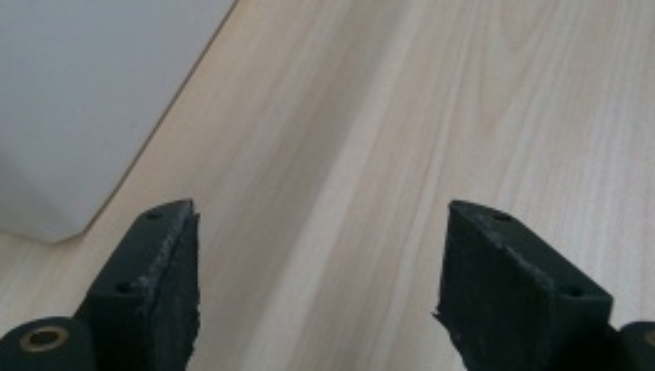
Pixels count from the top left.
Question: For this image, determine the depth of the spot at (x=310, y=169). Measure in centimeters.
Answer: Depth: 19.5 cm.

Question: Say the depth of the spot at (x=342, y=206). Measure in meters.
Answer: Estimated at 0.189 m.

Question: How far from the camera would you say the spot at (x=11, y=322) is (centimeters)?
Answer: The spot at (x=11, y=322) sits about 16.6 cm away.

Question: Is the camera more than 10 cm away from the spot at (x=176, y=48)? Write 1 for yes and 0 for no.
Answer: 1

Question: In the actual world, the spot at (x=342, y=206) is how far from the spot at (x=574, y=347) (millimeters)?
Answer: Roughly 119 mm in a straight line.

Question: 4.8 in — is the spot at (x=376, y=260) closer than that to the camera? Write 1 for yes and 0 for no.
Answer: 0

